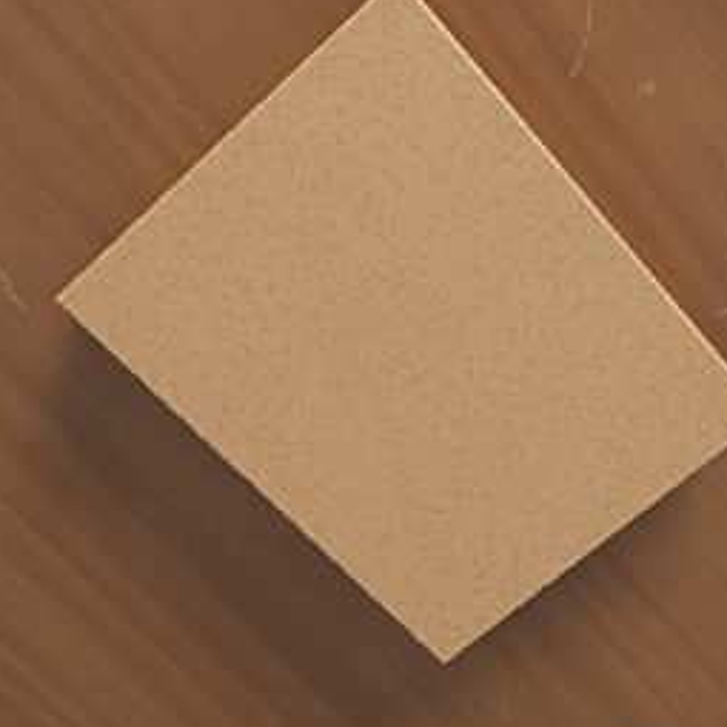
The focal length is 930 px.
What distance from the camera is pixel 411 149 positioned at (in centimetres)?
16.2

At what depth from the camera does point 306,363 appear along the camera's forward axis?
0.18m

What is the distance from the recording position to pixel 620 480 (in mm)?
182

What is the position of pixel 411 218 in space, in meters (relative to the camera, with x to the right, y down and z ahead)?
(0.009, -0.026, 0.166)

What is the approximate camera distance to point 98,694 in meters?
0.23

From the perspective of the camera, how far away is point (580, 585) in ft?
0.71

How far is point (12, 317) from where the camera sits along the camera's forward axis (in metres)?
0.20

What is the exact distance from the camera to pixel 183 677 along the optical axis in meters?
0.23

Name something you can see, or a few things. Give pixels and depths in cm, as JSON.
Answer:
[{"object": "box", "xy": [414, 329], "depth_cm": 17.3}]

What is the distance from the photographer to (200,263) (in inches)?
6.69
